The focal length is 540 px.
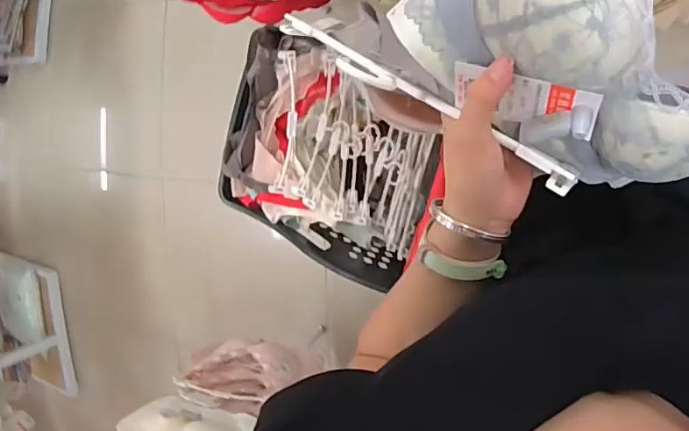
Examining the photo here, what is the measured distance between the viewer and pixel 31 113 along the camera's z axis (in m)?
1.915

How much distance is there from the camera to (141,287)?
181.4 centimetres

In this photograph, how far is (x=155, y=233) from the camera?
5.873 ft

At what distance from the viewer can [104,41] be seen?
5.694 feet

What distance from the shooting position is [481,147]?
1.019 ft

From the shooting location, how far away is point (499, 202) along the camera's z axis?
0.338 m

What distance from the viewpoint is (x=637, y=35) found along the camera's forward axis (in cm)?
24.1

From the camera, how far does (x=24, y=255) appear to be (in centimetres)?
201.1
